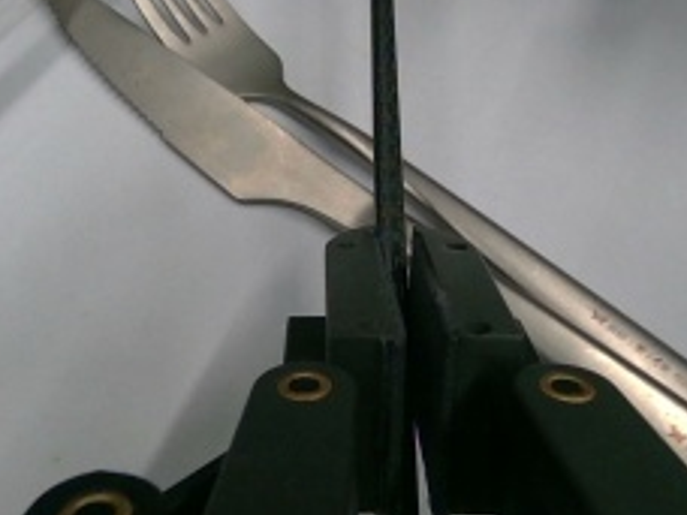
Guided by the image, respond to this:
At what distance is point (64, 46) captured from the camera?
171 mm

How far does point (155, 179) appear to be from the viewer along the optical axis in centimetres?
15.3

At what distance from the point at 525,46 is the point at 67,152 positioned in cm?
13.1

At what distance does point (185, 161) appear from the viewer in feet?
0.513

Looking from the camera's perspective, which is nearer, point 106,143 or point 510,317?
point 510,317

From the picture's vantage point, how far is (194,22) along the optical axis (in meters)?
0.175

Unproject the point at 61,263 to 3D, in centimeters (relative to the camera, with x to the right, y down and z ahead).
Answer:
(-6.0, 0.1, 13.9)

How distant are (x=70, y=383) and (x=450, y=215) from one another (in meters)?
0.088

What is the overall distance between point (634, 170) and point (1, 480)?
16.0cm

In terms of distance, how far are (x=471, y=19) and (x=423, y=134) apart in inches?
1.98

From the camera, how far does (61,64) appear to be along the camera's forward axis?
6.62 inches

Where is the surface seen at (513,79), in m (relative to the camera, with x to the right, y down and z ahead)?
(0.048, -0.050, 0.183)

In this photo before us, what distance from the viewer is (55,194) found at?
148 millimetres

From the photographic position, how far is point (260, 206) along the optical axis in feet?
0.499

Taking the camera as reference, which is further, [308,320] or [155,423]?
[155,423]

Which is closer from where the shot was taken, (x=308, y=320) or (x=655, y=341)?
(x=308, y=320)

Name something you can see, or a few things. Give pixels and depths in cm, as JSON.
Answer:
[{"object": "matt black chopstick", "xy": [384, 61], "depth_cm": 12.7}, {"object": "silver knife", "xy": [197, 127], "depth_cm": 15.9}]

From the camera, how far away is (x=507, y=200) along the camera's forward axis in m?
0.161
